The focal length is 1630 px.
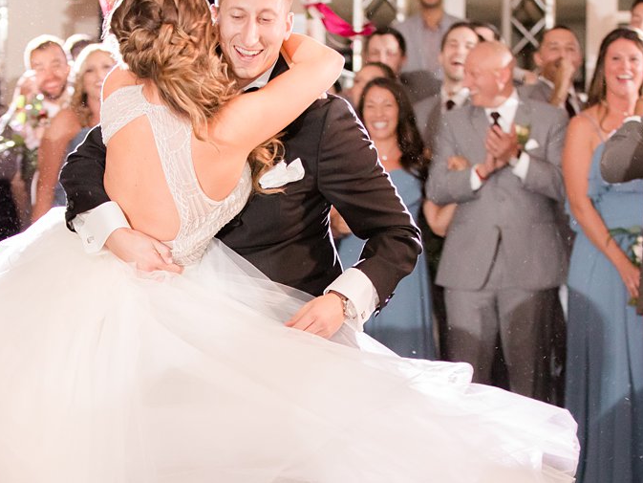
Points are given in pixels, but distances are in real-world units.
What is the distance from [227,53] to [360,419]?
69 centimetres

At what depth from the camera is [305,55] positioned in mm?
2953

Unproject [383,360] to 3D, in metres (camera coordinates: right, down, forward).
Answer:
(0.11, 0.21, 2.96)

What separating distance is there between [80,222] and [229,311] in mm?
321

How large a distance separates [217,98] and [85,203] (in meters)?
0.35

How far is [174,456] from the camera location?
2776mm

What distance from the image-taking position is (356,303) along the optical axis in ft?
9.68

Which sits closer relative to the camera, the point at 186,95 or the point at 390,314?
the point at 186,95

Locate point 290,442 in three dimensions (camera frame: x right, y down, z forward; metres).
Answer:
(-0.05, 0.35, 2.80)

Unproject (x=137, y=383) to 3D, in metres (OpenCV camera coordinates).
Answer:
(-0.32, 0.25, 2.82)

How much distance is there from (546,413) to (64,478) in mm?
904

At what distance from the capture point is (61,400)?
2780 mm

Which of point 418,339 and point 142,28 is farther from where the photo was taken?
point 418,339

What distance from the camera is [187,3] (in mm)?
2828

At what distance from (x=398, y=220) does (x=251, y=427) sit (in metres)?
0.50

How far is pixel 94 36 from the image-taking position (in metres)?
9.07

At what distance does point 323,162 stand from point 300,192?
0.08 meters

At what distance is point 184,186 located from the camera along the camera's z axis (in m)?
2.91

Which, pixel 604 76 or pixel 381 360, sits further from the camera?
pixel 604 76

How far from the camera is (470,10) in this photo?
10946 mm

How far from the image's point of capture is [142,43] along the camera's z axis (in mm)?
2838
